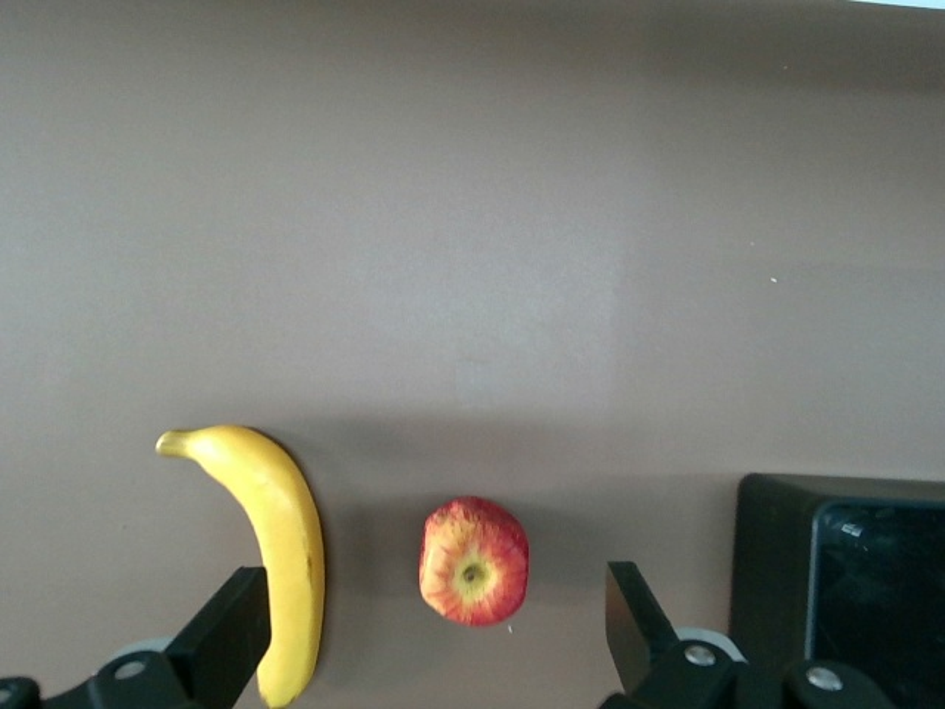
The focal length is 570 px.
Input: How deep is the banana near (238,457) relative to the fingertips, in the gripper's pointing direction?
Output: Looks like 18.8 cm.
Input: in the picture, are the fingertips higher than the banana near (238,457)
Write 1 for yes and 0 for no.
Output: 0.
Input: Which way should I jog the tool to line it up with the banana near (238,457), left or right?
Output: left
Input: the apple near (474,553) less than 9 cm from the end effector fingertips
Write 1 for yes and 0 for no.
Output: 0
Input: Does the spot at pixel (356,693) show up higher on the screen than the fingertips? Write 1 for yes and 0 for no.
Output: 0.
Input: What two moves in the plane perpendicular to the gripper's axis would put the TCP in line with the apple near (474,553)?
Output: Move 0.9 cm right and 6.2 cm down.
